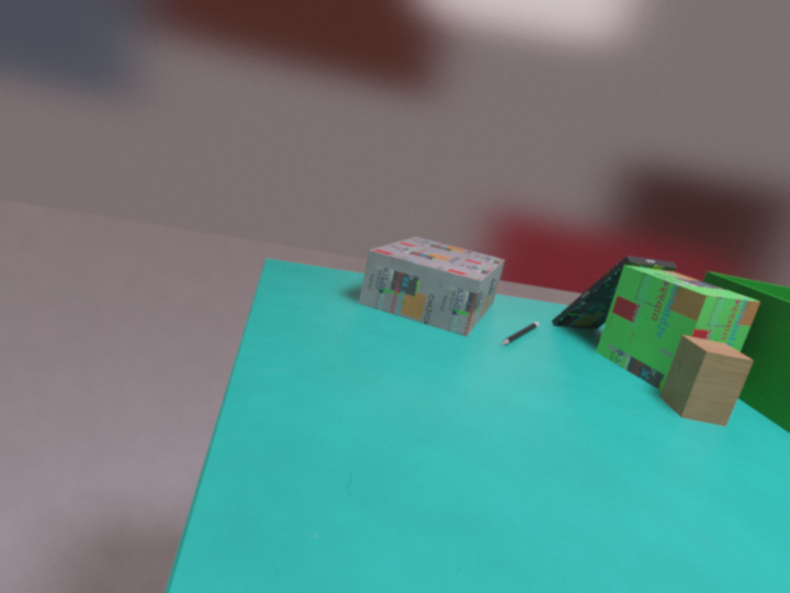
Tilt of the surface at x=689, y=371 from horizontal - 90 degrees
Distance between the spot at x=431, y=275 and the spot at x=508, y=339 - 10 centimetres
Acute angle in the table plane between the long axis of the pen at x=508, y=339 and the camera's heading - 29 degrees
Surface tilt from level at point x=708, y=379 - 90 degrees
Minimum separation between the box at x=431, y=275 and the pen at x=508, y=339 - 3 centimetres
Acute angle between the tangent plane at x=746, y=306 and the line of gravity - 1 degree
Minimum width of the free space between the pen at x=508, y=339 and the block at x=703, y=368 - 14 centimetres
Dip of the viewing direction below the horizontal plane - 15 degrees
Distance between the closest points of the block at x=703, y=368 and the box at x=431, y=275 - 19 centimetres
